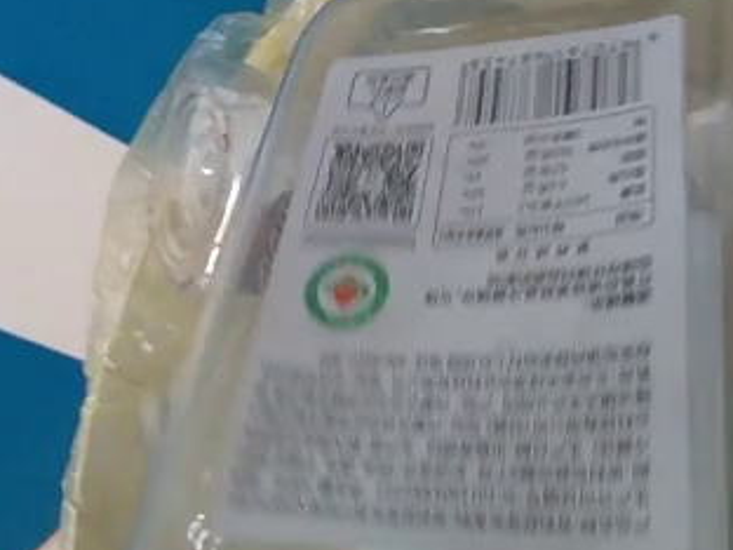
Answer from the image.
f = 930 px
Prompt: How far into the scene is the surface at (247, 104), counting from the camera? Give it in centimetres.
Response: It's 25.6 centimetres away.

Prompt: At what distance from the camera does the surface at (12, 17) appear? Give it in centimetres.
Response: The camera is 35.0 centimetres from the surface at (12, 17).

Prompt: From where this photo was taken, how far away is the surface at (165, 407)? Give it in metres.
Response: Roughly 0.271 metres.

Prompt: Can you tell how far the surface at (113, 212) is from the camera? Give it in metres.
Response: Approximately 0.272 metres.

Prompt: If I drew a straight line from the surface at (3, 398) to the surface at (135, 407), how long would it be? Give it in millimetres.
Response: It's about 259 millimetres.

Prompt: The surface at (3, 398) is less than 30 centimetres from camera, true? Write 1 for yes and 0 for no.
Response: 0

